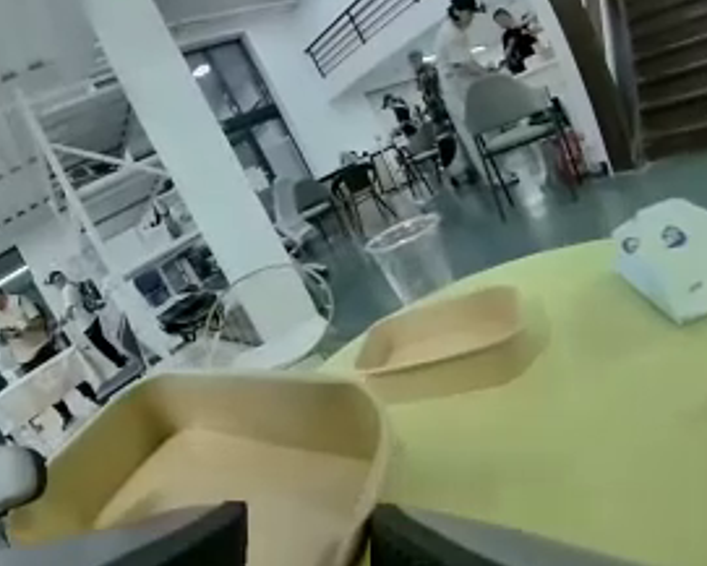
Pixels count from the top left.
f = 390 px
Let me know the depth of point (x=210, y=223).
1. 5.5 feet
2. 1.2 feet
3. 2.6 feet
=> 1
Check: point (x=606, y=157) nearer than 17 feet to camera?
1. Yes
2. No
=> 1
Depth of point (x=27, y=384) from the viewer?
1. 7.4 feet
2. 4.7 feet
=> 1
Estimate depth: point (x=640, y=131).
1. 3.9 feet
2. 7.0 feet
3. 1.2 feet
4. 2.2 feet
=> 2
Find the depth of point (x=580, y=100).
1. 12.5 feet
2. 3.8 feet
3. 6.9 feet
=> 3
